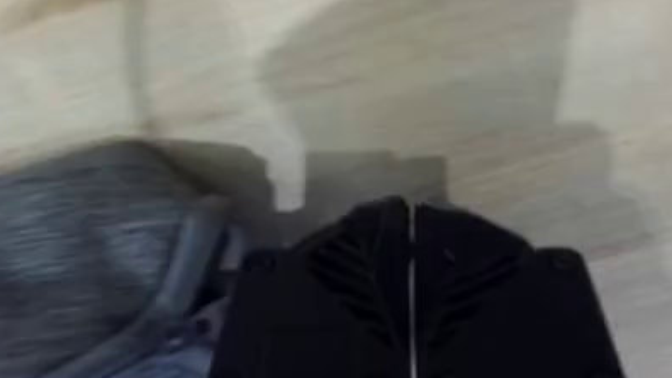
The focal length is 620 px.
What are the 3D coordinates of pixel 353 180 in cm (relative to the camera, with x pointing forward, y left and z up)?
(21.9, -0.7, 0.3)

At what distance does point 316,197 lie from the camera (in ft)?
0.730

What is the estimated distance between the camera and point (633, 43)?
0.194 metres

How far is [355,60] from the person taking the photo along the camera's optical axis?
8.05 inches

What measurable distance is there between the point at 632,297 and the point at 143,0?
0.203 m

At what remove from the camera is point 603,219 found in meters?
0.217

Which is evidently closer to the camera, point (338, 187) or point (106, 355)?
point (106, 355)

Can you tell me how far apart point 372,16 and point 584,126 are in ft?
0.268

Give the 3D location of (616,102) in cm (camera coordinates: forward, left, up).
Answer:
(20.2, -9.6, 3.0)

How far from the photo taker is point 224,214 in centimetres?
21.1

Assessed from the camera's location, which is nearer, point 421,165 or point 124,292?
point 124,292

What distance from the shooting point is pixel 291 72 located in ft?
0.682

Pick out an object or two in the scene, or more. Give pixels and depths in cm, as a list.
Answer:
- bag [19,292]: 19.7 cm

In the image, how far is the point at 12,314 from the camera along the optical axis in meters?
0.194

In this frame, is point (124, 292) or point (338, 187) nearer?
point (124, 292)

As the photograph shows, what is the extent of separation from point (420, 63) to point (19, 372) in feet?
0.492

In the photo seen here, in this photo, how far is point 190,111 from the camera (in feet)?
0.706

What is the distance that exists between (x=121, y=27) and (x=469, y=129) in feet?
0.389
